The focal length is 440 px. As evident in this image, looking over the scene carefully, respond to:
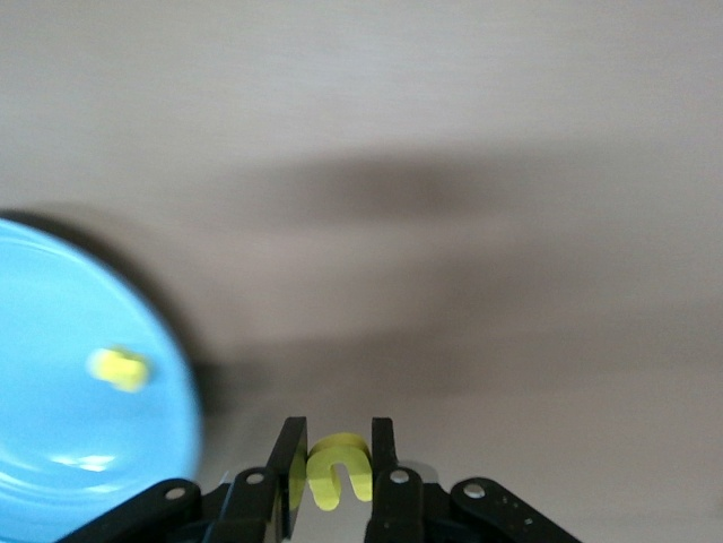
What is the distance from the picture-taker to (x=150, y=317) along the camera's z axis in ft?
0.683

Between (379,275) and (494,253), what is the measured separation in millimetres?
56

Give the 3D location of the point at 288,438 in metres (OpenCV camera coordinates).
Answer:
(-0.025, 0.053, 0.143)

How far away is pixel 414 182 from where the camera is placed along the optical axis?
0.200 m

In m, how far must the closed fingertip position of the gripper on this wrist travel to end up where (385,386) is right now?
0.075

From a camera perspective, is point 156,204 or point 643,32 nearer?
point 643,32

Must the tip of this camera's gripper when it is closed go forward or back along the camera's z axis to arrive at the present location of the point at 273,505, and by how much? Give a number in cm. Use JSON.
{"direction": "back", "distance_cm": 5.5}

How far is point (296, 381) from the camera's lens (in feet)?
0.779

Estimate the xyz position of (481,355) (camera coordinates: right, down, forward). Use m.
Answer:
(0.061, 0.041, 0.227)

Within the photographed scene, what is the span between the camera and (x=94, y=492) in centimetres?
25.5

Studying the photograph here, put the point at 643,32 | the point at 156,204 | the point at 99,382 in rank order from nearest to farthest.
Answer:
the point at 643,32
the point at 156,204
the point at 99,382

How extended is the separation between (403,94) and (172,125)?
10.5 cm

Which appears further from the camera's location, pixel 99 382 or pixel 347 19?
pixel 99 382

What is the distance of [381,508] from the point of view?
9.9 cm

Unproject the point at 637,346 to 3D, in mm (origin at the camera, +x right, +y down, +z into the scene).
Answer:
(139, 36, 221)

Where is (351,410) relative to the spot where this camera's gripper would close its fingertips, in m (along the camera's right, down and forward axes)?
(0.003, 0.011, 0.077)

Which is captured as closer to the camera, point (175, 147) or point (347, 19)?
point (347, 19)

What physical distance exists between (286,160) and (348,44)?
0.182 feet

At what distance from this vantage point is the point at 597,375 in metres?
0.227

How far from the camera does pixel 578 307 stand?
216mm

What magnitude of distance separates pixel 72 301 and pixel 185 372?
0.067 m

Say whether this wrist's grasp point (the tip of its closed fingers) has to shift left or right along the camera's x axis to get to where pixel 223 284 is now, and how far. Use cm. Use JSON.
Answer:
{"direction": "left", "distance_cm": 6.1}

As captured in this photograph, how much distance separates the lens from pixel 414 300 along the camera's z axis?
21.9 centimetres

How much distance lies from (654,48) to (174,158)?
0.212m

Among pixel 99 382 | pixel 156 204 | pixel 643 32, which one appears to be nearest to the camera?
pixel 643 32

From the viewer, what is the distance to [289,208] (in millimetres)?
207

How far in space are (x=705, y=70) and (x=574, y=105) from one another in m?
0.052
